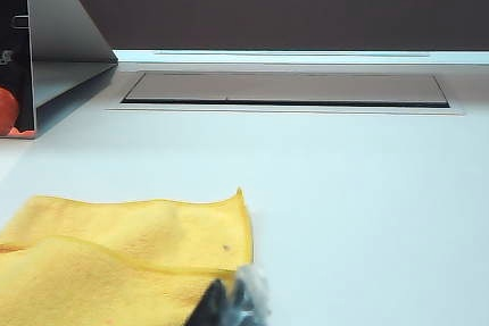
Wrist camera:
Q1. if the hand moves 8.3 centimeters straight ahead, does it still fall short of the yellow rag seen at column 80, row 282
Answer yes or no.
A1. yes

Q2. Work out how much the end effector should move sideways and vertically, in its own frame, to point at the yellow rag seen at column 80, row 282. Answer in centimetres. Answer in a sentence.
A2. Move the gripper 11.0 centimeters to the left and 17.3 centimeters down.

